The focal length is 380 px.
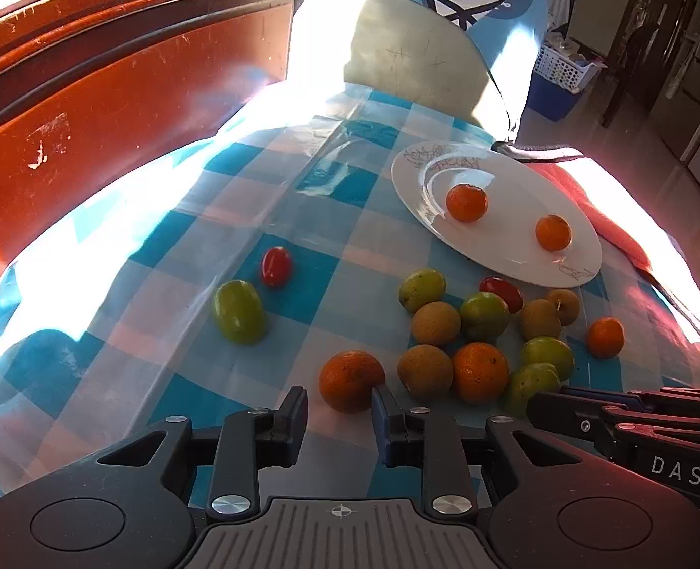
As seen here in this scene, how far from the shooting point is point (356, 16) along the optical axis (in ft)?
1.29

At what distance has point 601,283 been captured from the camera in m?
0.28

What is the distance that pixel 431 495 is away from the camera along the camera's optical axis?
63 millimetres

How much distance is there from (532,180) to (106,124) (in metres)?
0.39

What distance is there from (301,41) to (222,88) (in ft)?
0.59

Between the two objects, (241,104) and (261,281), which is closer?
(261,281)

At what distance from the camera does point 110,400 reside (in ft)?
0.53

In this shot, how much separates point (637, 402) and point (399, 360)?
0.13 meters

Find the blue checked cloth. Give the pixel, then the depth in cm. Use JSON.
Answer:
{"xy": [150, 278], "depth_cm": 21.5}

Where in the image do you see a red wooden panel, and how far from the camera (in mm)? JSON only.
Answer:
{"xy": [115, 106], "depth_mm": 211}

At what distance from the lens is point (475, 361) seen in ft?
0.60

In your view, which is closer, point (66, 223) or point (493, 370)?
point (493, 370)

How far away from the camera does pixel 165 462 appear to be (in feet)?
0.23

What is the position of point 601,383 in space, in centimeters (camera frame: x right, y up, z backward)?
(17.6, -6.7, -21.4)

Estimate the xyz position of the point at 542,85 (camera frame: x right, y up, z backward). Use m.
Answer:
(0.910, 0.953, -1.435)

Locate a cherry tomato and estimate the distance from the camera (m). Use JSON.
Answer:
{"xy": [277, 267], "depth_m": 0.219}

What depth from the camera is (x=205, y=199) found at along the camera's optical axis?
27.0 cm

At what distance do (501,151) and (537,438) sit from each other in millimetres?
407

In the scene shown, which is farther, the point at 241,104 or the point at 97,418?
the point at 241,104

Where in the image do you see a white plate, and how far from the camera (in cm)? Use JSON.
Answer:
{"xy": [519, 245], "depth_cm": 28.2}

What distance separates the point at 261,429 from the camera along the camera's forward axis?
0.325 feet

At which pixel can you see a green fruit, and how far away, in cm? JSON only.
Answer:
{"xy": [240, 312], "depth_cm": 18.6}
